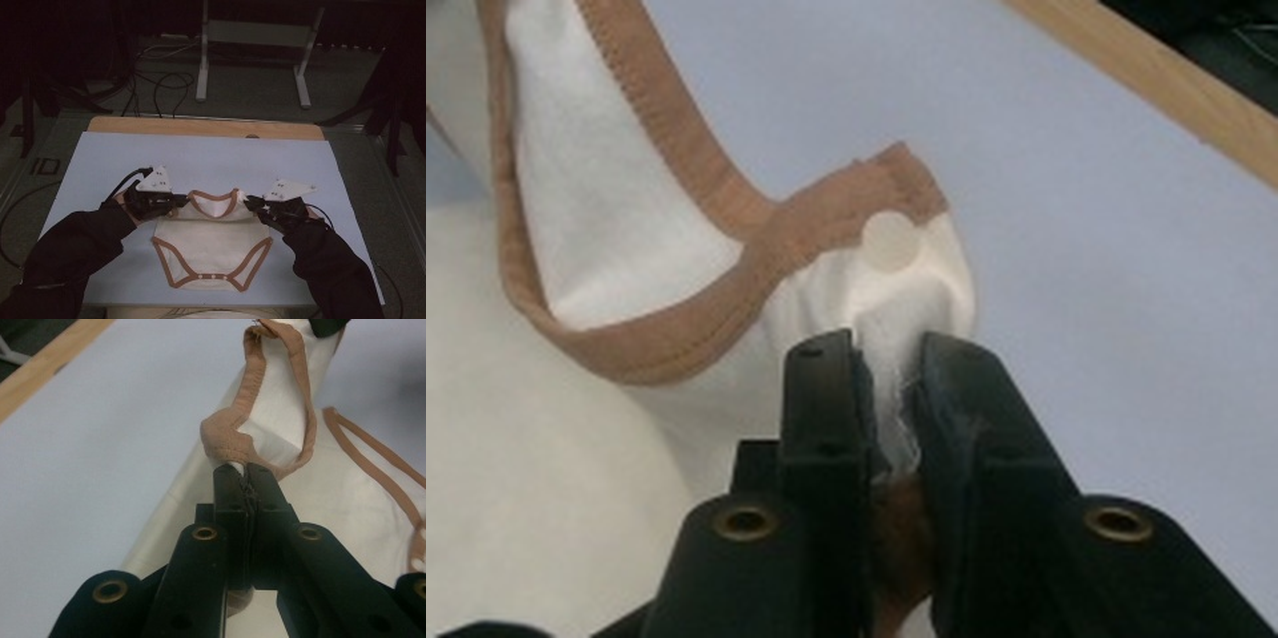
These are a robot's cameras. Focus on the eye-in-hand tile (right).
Prompt: ok so the snap seen at <885, 243> and point <1027, 211>, which one is further away from the camera in this shot
Response: Point <1027, 211>.

Prompt: How far are point <608, 611> and the snap seen at <885, 243> from each other? [inches]
Response: 6.1 inches.

Prompt: Note to self: check how much farther point <712, 121> is from the camera than point <1233, 462>. [inches]
Response: 3.0 inches.

